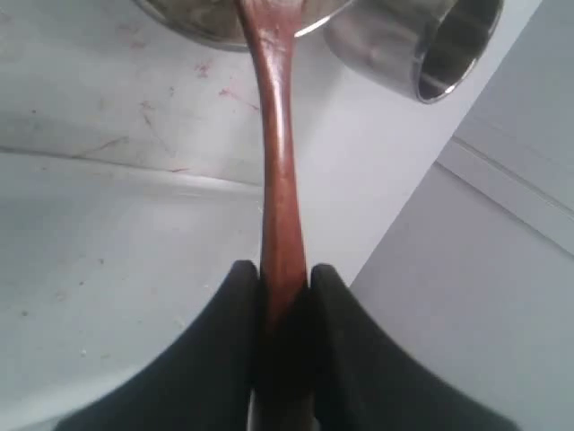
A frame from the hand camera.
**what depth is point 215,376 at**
That's 0.068 m.

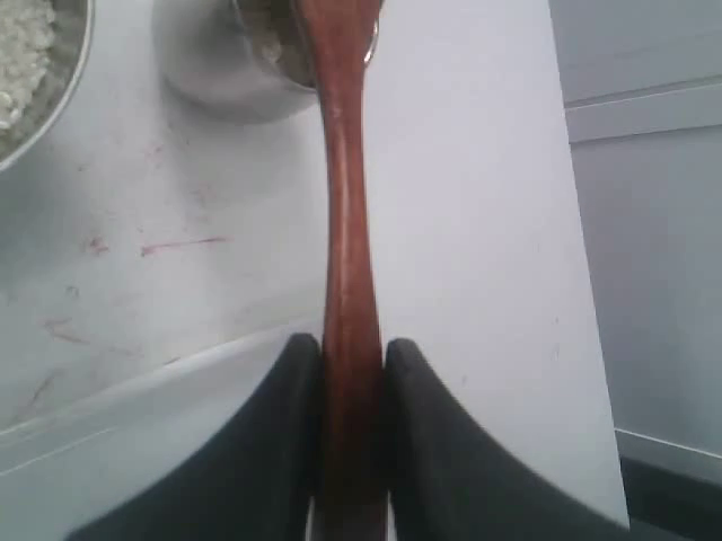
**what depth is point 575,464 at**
That's 0.476 m.

